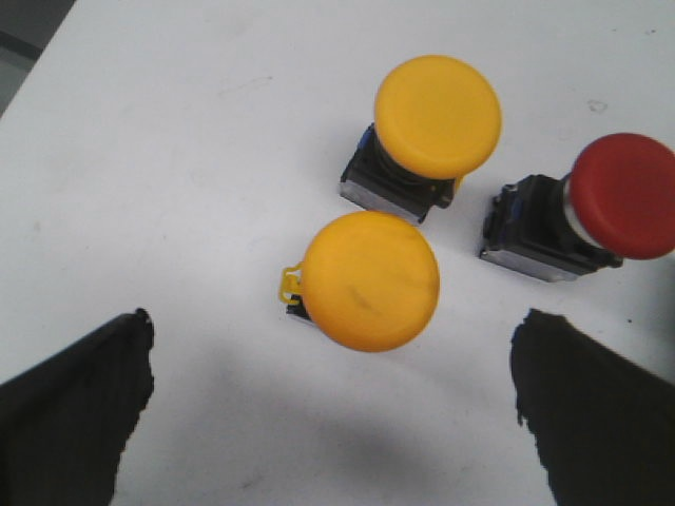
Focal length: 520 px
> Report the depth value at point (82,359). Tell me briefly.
About 8.0 cm from the camera.
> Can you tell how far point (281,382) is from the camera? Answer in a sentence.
It's 19.9 cm away.
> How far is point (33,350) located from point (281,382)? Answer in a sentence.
The distance is about 9.2 cm.
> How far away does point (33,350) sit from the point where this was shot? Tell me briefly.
19.2 cm.
